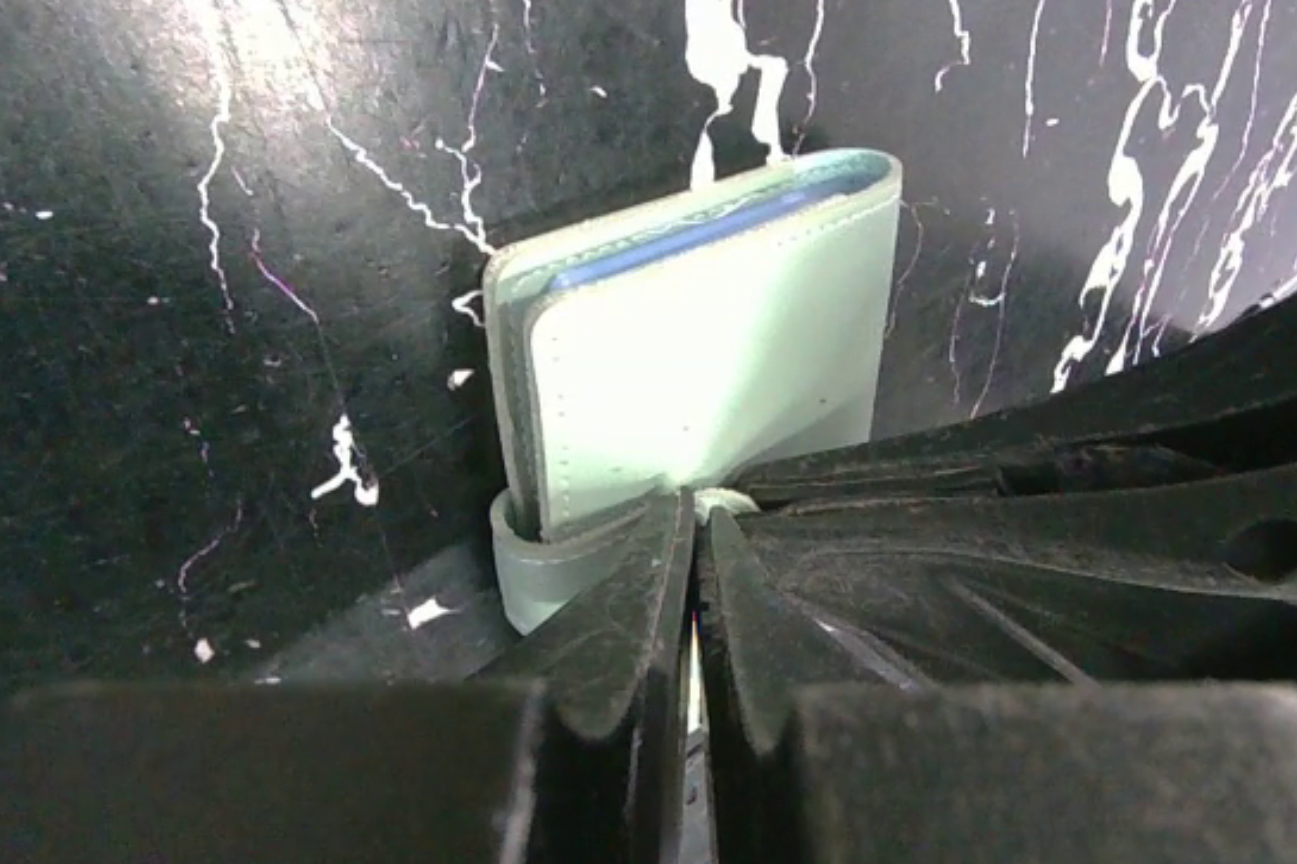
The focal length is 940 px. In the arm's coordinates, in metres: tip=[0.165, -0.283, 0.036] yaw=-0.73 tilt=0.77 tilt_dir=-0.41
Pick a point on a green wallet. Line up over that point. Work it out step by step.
Green wallet: pixel (681, 339)
Going straight down, the gripper lands at: (608, 451)
Gap right in the picture ≈ 0.003 m
Gap up in the picture ≈ 0.030 m
Picture right, in the arm's axes = (cos(yaw), sin(yaw)) = (cos(-0.73), sin(-0.73)) = (0.745, -0.667)
Picture up, in the arm's axes = (-sin(yaw), cos(yaw)) = (0.667, 0.745)
Move = gap right * picture right + gap up * picture up = 0.003 * (0.745, -0.667) + 0.030 * (0.667, 0.745) = (0.022, 0.020) m
New position = tip + move = (0.165, -0.283) + (0.022, 0.020) = (0.187, -0.263) m
Length of the move = sqrt(0.022^2 + 0.020^2) = 0.030 m
Lined up to begin with (within 0.02 m)? 0.030 >= 0.02, so no
